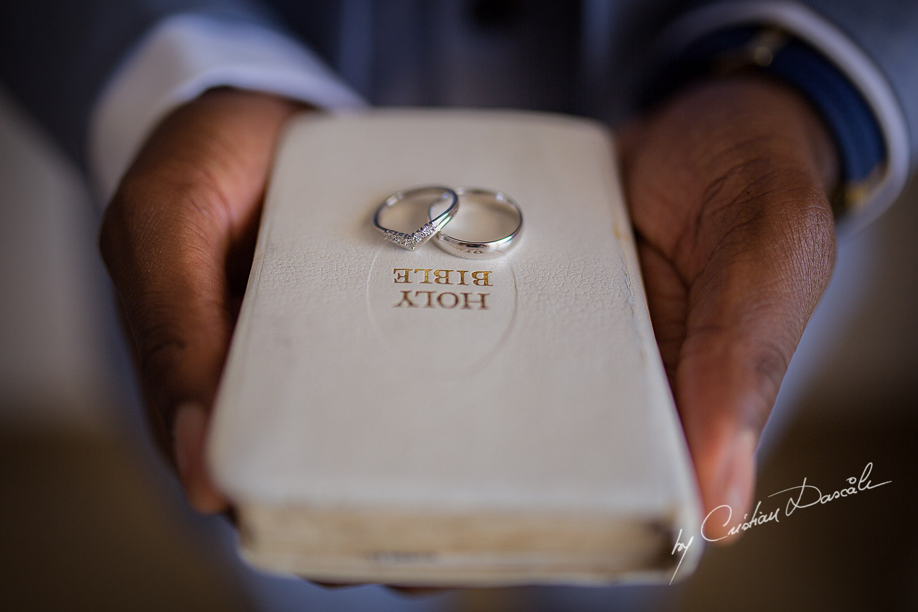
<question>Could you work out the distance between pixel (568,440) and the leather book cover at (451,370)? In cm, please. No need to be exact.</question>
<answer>About 3 centimeters</answer>
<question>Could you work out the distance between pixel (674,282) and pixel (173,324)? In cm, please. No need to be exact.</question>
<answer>About 13 centimeters</answer>
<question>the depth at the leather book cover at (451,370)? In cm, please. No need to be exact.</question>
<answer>About 18 centimeters</answer>
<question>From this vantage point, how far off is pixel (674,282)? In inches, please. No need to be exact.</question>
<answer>About 9 inches</answer>
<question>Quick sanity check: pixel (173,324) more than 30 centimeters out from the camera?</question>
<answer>No</answer>
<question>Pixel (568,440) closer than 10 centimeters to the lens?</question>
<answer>No</answer>
